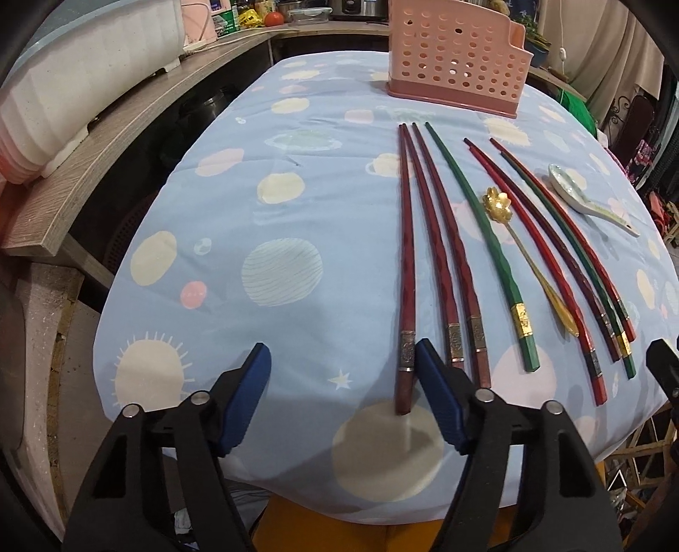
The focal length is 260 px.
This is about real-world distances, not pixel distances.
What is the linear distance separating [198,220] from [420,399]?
18.4cm

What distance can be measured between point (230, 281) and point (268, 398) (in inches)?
2.79

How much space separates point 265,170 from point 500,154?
8.69 inches

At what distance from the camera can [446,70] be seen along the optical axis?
0.218 meters

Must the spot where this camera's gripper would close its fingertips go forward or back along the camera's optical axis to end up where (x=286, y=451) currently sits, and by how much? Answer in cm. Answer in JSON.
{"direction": "back", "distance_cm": 3.1}

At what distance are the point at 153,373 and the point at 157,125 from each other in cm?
65.9

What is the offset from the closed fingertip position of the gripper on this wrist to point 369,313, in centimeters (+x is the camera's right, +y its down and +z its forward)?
(1.5, -1.6, 0.1)

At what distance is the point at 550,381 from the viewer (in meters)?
0.104

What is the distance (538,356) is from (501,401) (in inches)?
2.83

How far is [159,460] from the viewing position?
5.3 centimetres

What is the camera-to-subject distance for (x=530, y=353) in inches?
4.36

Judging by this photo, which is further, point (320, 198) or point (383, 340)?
point (320, 198)

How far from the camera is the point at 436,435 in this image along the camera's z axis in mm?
100

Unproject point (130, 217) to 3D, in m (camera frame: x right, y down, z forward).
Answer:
(-0.481, -0.133, 0.443)

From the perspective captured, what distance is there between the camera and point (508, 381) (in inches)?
4.27

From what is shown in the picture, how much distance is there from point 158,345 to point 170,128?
0.620 m

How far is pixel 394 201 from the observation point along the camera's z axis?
6.67 inches

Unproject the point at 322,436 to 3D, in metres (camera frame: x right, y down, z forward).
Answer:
(-0.008, 0.074, 0.103)

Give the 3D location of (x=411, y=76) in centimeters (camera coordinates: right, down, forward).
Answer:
(8.5, -23.7, 23.6)

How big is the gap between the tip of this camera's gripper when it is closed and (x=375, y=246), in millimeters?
60

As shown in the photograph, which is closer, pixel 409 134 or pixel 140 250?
pixel 140 250

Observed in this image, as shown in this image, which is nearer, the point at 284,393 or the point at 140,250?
the point at 284,393

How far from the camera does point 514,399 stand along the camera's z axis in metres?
0.103

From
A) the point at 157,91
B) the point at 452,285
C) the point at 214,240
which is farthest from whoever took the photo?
the point at 157,91

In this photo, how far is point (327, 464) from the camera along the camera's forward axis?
9.6 centimetres

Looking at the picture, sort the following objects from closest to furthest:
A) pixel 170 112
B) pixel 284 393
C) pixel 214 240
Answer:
pixel 284 393 < pixel 214 240 < pixel 170 112

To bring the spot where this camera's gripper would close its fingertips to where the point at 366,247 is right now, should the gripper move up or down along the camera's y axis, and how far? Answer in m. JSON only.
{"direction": "up", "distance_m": 0.051}
